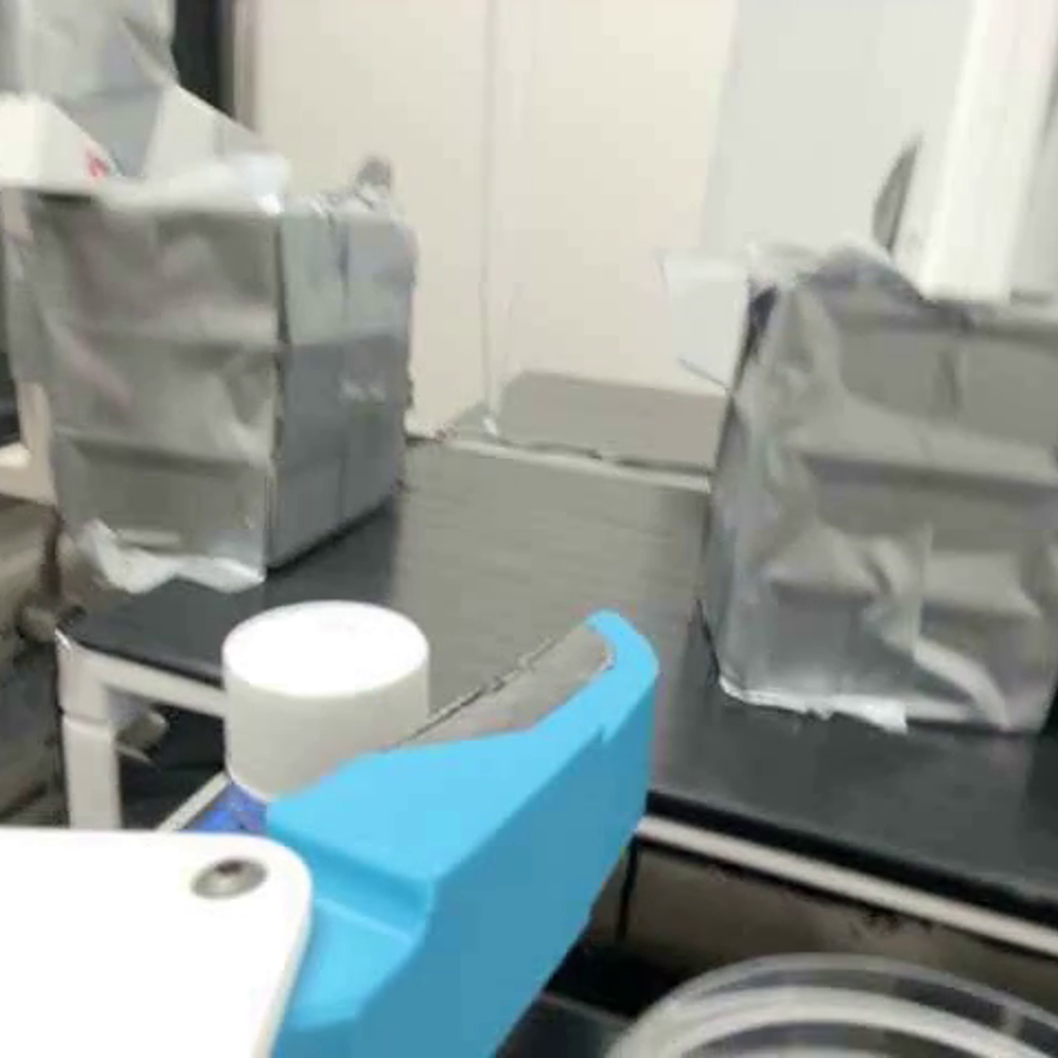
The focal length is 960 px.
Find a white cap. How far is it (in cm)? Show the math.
Pixel: (327, 688)
Edges: (224, 702), (427, 697)
Apparent size = √((427 - 224)² + (702 - 697)²) = 203 px
True size ≈ 4.0 cm
Depth = focal length · true size / apparent size = 960 · 4.0 / 203 = 18.9 cm
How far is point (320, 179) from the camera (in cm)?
119.1
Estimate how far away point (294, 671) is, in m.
0.189
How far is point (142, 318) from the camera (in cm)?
29.6
